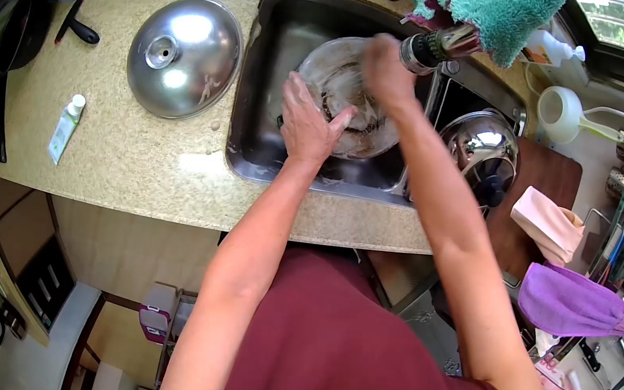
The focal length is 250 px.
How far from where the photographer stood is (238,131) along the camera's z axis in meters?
0.44

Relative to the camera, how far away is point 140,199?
421 millimetres

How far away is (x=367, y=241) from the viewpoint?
1.742 ft

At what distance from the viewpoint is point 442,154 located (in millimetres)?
285

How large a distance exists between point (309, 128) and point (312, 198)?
5.84 inches

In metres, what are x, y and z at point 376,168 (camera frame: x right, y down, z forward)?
(0.164, -0.068, 0.604)

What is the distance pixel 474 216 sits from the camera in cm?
25.6

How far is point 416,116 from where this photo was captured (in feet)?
0.99

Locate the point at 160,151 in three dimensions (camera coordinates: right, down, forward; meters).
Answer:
(-0.281, -0.082, 0.387)

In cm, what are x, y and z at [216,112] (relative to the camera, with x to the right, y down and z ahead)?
(-16.3, -14.1, 37.8)

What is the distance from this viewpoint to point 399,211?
509 millimetres

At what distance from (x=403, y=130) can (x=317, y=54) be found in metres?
0.19

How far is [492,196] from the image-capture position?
398mm

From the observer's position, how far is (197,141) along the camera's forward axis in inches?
15.48
